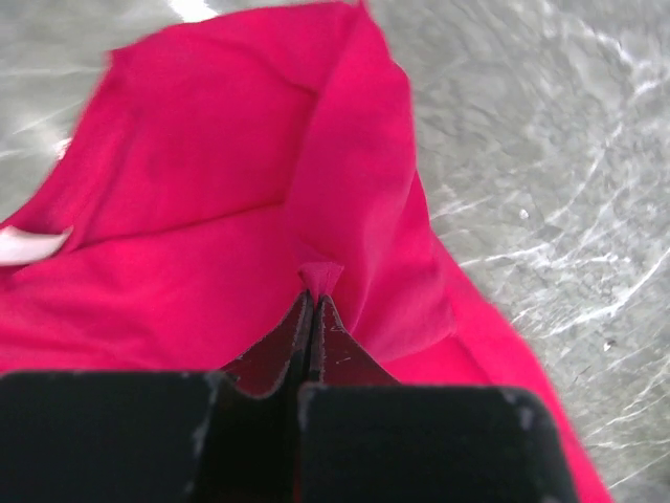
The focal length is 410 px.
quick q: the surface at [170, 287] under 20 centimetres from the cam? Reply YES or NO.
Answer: NO
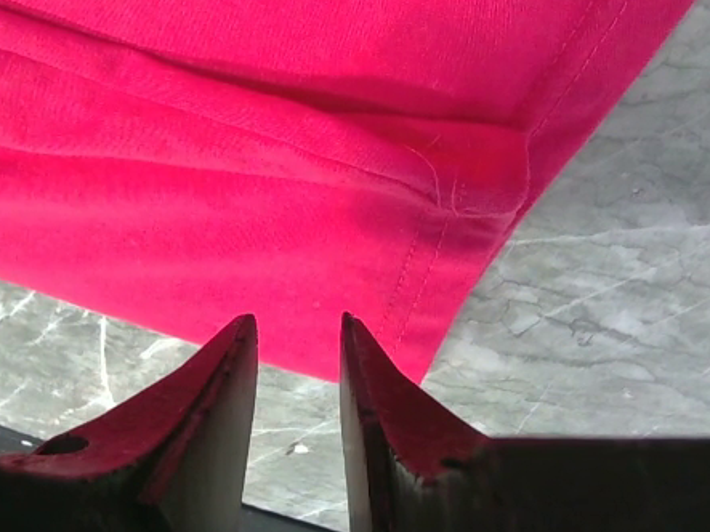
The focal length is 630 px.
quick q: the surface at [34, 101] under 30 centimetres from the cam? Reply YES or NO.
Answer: YES
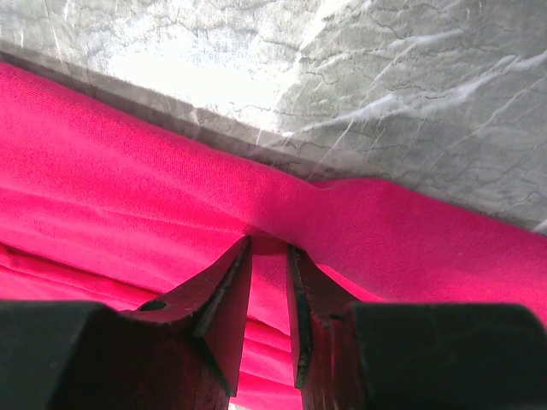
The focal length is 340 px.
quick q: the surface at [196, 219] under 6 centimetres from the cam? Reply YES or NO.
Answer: NO
